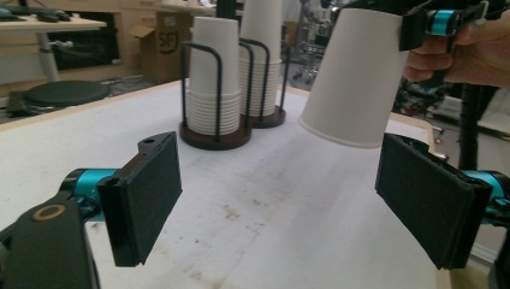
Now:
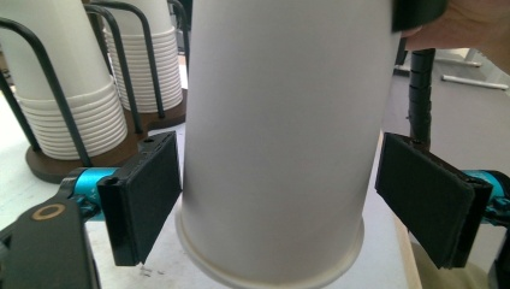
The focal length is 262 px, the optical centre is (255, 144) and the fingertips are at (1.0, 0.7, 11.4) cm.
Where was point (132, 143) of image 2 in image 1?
[243, 133]
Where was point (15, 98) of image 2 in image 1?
[185, 89]
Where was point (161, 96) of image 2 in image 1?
[264, 105]
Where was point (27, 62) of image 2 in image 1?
[205, 70]
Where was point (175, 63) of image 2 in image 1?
[276, 84]
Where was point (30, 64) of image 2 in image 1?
[208, 71]
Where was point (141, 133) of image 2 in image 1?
[247, 127]
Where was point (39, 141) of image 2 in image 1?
[190, 120]
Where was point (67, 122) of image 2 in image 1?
[217, 109]
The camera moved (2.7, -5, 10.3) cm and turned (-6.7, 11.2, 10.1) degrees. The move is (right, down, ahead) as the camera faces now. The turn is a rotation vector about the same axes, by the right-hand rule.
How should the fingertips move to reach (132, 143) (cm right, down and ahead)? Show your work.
In image 1: (243, 133)
Lens distortion: small
Corrected for the turn = (243, 133) rotated by (6.7, -11.2, -10.1) degrees = (186, 108)
Disparity in x = 186 - 132 = 54 px
Pixels from centre = 186 - 255 = -69 px
Depth = (focal length * move right - pixels from centre * move ahead) / disparity = (262 * 2.7 - (-69) * 10.3) / 54 = (707.4 - (-710.7)) / 54 = 1418.1 / 54 = 26.3 cm
Right of the camera = (x - centre x) * depth / focal length = (132 - 255) * 26.3 / 262 = -12.3 cm
Down from the camera = (y - centre y) * depth / focal length = (143 - 144) * 26.3 / 262 = -0.1 cm
Offset = (right, down, depth) - fingertips = (-12.3, -0.1, 26.3) - (1.0, 0.7, 11.4) = (-13.3, -0.8, 14.9) cm
Would the fingertips close on that exact spot? no
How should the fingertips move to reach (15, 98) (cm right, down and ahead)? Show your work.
In image 1: (185, 89)
Lens distortion: small
Corrected for the turn = (185, 89) rotated by (6.7, -11.2, -10.1) degrees = (110, 70)
Disparity in x = 110 - 15 = 95 px
Pixels from centre = 110 - 255 = -145 px
Depth = (focal length * move right - pixels from centre * move ahead) / disparity = (262 * 2.7 - (-145) * 10.3) / 95 = (707.4 - (-1493.5)) / 95 = 2200.9 / 95 = 23.2 cm
Right of the camera ~ -21.5 cm
Down from the camera ~ -4.2 cm
Offset = (right, down, depth) - fingertips = (-21.5, -4.2, 23.2) - (1.0, 0.7, 11.4) = (-22.5, -4.9, 11.8) cm
Would the fingertips close on that exact spot? no
